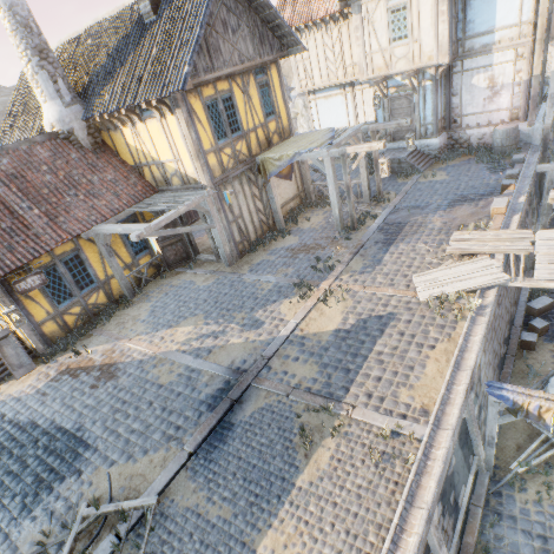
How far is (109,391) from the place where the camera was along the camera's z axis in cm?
954

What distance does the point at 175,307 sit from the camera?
12.6 meters

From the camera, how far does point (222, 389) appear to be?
8.59 m

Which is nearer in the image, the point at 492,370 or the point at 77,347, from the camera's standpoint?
the point at 492,370

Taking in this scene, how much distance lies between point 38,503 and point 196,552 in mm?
3745

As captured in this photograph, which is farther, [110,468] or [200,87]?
[200,87]

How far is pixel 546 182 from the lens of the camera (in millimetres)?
14893

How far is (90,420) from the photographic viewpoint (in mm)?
8774

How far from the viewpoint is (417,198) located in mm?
15370

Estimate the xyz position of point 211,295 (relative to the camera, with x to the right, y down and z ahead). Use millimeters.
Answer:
(-2212, 665, 12705)

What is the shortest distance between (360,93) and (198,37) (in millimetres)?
12478

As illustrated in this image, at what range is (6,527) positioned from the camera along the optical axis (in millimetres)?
6737

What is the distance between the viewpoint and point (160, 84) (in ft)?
37.7

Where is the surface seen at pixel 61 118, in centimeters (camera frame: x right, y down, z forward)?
(-748, -544, 1353)

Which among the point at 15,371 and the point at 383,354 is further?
the point at 15,371

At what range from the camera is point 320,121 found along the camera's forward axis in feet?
77.0

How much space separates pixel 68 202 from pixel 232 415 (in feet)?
31.0

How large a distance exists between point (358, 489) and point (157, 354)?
22.0 ft

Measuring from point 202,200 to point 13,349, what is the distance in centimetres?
771

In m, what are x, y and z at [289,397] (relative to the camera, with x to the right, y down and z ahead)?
(0.27, 2.62, 7.90)

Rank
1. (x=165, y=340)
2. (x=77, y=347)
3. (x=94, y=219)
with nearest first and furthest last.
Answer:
(x=165, y=340) < (x=77, y=347) < (x=94, y=219)

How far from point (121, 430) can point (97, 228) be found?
22.7ft

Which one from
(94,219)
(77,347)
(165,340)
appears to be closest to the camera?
(165,340)
